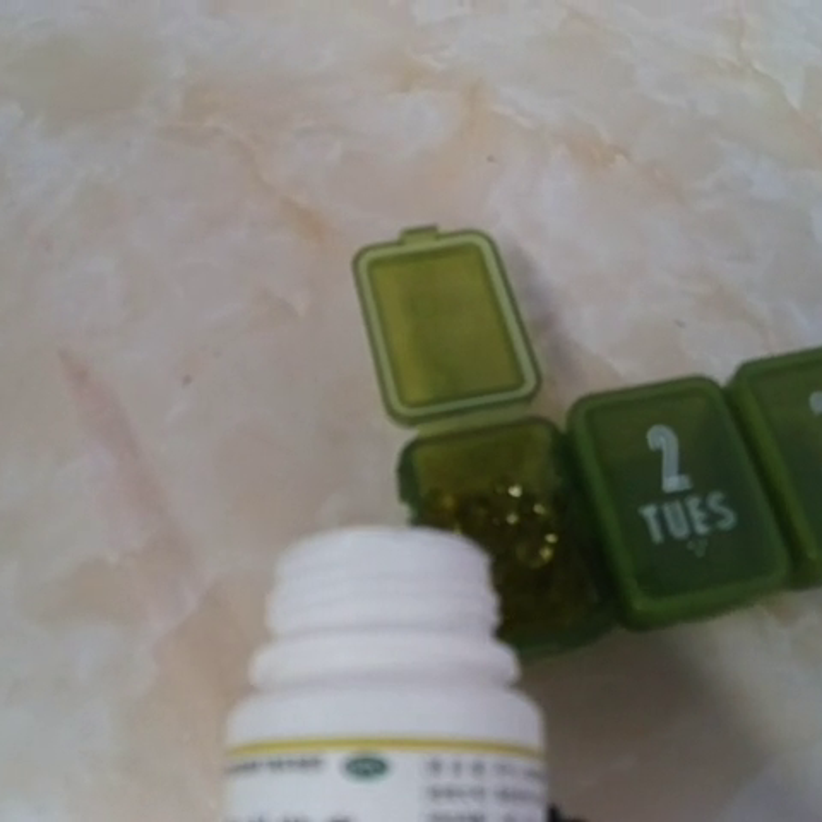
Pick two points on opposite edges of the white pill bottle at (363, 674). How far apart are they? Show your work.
Physical size ~ 2.8 cm
Edge pixels: (250, 674), (518, 674)
Apparent size = 518 - 250 = 268 px
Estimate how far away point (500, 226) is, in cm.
19.7
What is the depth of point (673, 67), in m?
0.223
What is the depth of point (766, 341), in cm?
17.7
